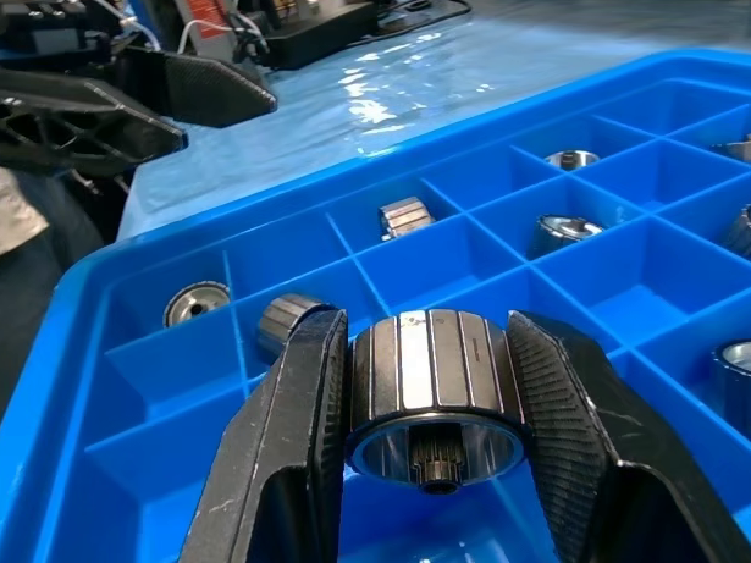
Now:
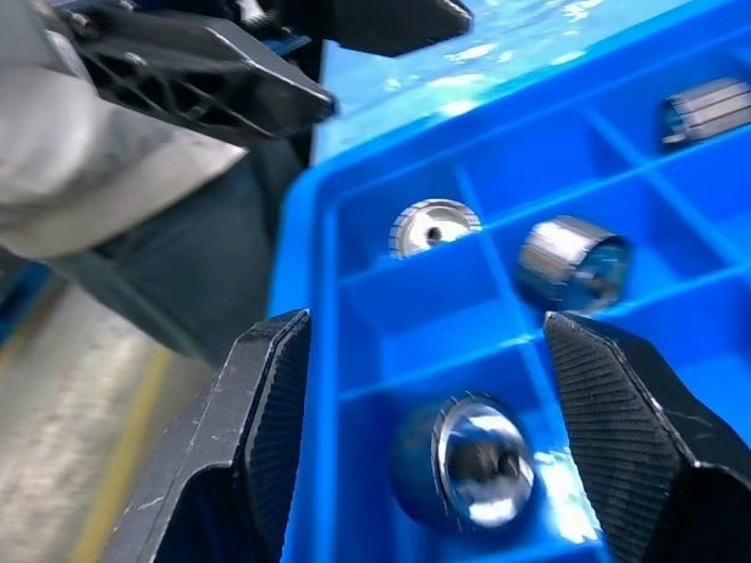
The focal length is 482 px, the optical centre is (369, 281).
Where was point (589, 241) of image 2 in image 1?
[305, 310]
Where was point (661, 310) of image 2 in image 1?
hidden
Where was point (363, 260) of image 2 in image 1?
[134, 333]
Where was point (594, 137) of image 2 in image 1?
[330, 234]
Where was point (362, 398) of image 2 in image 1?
[105, 446]
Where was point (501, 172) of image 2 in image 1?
[261, 260]
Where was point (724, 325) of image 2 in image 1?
hidden
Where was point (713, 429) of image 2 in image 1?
on the gripper
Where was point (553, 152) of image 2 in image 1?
[302, 244]
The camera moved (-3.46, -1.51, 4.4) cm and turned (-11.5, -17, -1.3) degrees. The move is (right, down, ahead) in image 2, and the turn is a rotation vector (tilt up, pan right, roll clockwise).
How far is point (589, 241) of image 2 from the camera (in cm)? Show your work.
In image 1: (305, 310)
Lens distortion: small
Without the rotation = (305, 310) rotated by (11.5, 17, 1.3) degrees = (450, 212)
Shift in x = 450 - 589 = -139 px
Pixels from centre = 450 - 369 = 81 px
Depth = (focal length × move right - pixels from centre × move ahead) / shift = (482 × (-3.46) - 81 × 4.4) / (-139) = (-1667.72 - 356.4) / (-139) = -2024.12 / (-139) = 14.6 cm
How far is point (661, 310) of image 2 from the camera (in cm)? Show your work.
In image 1: hidden, so can't triangulate
Estimated depth ≈ 13.0 cm
